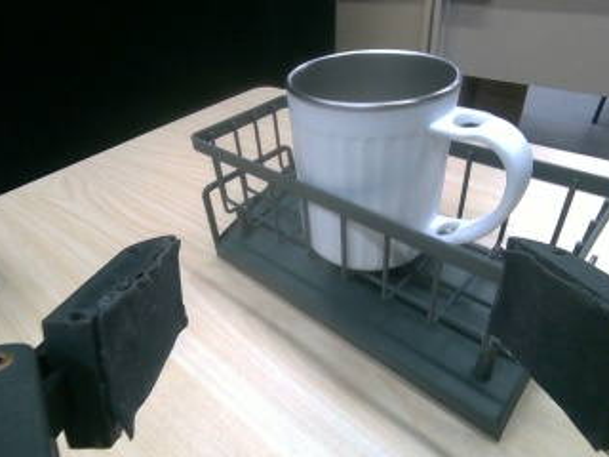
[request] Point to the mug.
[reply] <373, 162>
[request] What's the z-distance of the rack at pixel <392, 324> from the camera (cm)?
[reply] The rack at pixel <392, 324> lies at roughly 24.3 centimetres from the camera.
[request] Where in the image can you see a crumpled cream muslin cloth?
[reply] I can't see the crumpled cream muslin cloth here.
